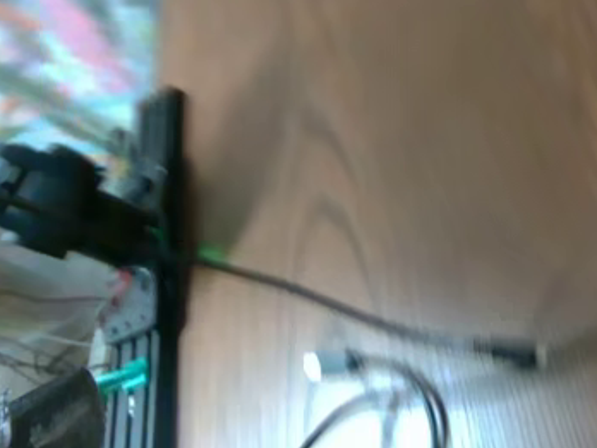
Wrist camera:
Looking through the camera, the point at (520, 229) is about 36.3 cm away.
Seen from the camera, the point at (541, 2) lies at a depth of 42.3 cm.
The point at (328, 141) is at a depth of 50.6 cm.
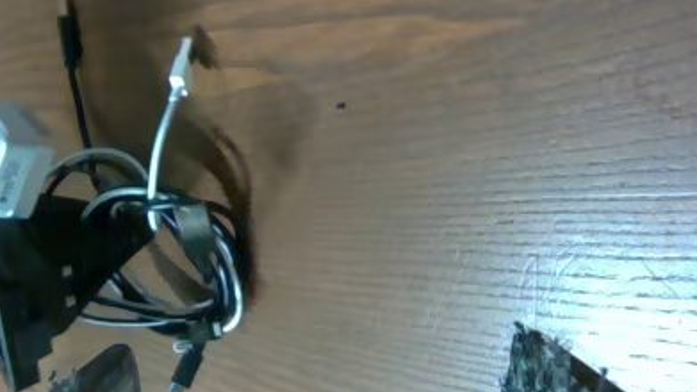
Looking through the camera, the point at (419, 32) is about 20.9 cm away.
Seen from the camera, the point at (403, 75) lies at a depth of 21.7 cm.
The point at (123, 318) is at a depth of 33.1 cm.
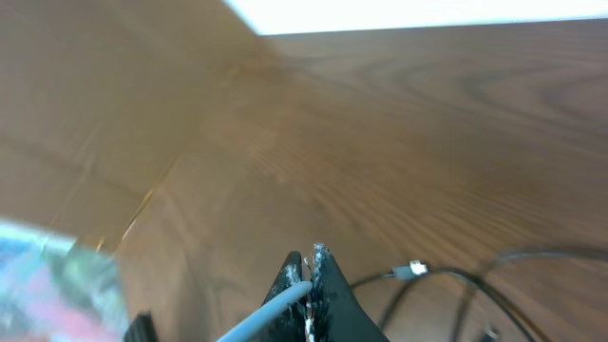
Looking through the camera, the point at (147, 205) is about 90.1 cm away.
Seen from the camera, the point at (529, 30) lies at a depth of 38.9 cm.
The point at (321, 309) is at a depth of 6.3 cm.
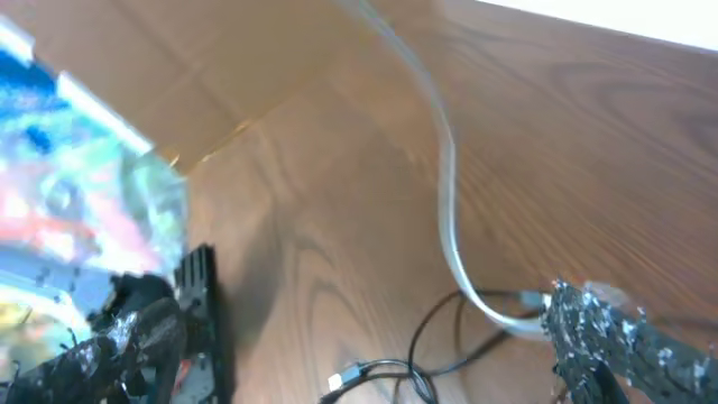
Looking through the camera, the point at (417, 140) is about 59.3 cm away.
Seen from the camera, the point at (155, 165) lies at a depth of 93.3 cm.
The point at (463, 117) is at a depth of 57.3 cm.
